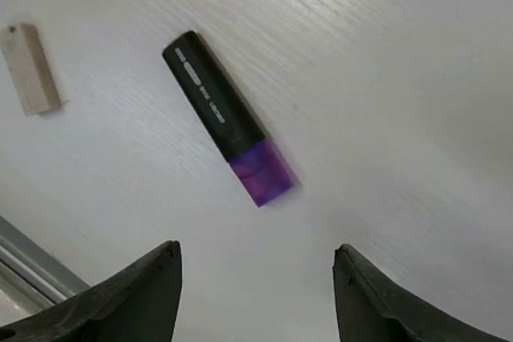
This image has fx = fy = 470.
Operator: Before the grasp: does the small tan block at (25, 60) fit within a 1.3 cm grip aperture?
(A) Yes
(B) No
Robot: (B)
